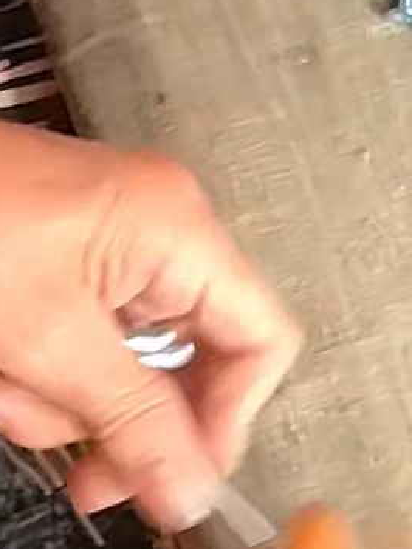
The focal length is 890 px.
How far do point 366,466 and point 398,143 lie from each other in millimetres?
103

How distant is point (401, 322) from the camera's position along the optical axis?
0.945ft

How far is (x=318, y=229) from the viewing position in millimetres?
290

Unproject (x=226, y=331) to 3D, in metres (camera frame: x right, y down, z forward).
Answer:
(0.005, 0.014, 0.224)

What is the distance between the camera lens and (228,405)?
0.233m

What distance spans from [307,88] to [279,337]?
0.104 metres

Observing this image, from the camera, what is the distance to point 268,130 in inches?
11.41

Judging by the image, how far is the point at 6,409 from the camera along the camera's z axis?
23.0cm

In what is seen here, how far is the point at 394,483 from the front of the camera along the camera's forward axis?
0.926ft

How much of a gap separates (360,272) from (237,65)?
0.261 feet

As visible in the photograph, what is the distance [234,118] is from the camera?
0.950 ft

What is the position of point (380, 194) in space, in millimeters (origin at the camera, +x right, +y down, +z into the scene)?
(58, -27, 292)

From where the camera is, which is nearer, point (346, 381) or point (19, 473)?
point (346, 381)

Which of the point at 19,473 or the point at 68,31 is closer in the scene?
the point at 68,31

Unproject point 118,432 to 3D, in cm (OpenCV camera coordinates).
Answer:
(-2.1, 3.7, 22.4)

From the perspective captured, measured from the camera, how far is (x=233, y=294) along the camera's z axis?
219 millimetres

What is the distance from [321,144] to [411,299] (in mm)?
58

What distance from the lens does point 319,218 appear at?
11.41 inches

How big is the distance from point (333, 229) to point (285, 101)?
4.5 centimetres
